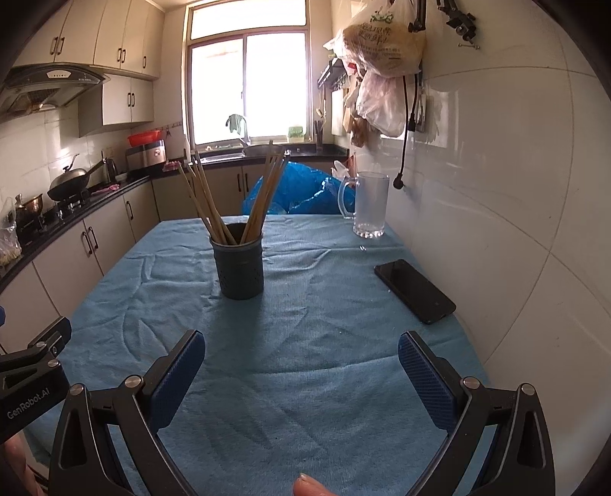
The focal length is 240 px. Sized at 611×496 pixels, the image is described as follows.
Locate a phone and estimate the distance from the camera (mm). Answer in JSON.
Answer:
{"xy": [414, 291], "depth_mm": 366}

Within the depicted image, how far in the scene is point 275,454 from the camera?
168mm

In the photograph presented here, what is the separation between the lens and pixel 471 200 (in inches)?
15.66

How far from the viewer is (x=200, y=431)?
0.18 metres

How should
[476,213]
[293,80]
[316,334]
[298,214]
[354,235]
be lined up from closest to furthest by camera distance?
[316,334], [476,213], [354,235], [298,214], [293,80]

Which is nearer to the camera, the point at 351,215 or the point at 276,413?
the point at 276,413

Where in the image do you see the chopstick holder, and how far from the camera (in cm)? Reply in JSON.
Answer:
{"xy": [240, 269], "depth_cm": 33.4}

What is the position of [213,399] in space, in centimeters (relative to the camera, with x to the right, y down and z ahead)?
(-9.8, 15.0, 21.6)

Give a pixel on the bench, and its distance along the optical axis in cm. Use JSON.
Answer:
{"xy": [306, 363], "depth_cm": 26.6}

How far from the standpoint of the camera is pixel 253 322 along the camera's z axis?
1.064 feet

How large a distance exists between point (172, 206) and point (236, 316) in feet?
5.17

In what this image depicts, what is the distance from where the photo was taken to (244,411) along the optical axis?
208 mm

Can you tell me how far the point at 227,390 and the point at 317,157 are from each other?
1486 mm

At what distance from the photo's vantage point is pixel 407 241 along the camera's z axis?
725 mm

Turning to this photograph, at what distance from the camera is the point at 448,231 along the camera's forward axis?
19.51 inches

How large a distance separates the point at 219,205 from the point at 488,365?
5.554 ft

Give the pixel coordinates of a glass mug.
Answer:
(369, 204)

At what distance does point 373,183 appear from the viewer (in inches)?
19.38

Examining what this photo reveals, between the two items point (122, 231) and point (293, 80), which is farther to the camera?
point (293, 80)

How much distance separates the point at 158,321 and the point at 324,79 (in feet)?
5.78

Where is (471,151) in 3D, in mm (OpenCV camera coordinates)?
(368, -244, 364)
